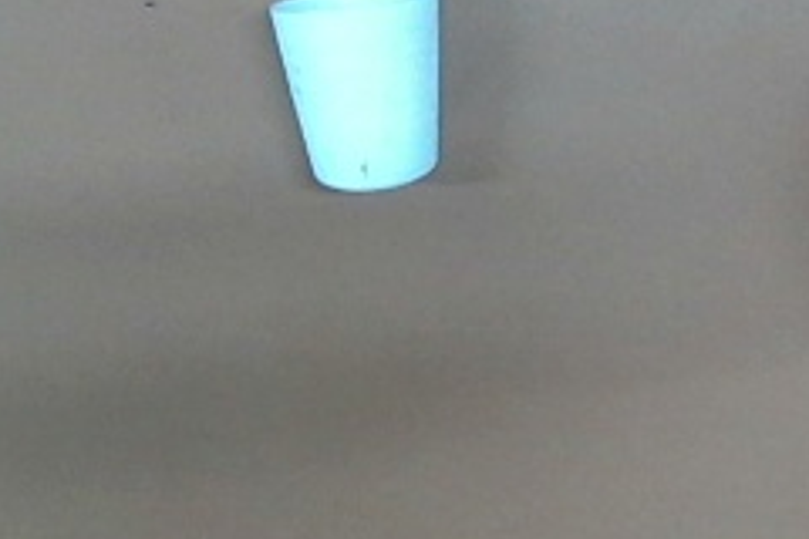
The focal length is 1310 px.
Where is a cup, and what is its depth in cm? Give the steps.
Pixel: (362, 48)
Opposite edges: (291, 87), (436, 87)
Span in the image = 436 - 291 = 145 px
Actual span ~ 6.4 cm
Distance = focal length * actual span / span in the image = 1310 * 6.4 / 145 = 57.8 cm
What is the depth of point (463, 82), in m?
0.627
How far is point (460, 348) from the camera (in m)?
0.649
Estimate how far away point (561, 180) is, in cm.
63.5
